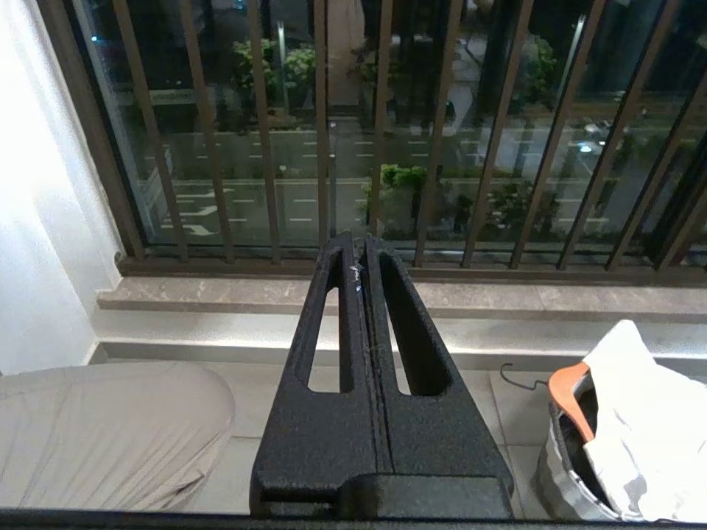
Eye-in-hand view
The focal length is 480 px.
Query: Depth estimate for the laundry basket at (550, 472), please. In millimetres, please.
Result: 1013
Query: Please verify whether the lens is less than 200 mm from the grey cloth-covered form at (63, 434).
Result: no
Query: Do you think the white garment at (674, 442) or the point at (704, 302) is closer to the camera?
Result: white garment at (674, 442)
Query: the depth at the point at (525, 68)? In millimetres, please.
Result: 982
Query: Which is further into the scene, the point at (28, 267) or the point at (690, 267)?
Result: point at (690, 267)
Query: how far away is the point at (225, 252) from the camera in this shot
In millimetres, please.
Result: 1278
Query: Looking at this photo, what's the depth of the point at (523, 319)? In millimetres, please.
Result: 1280
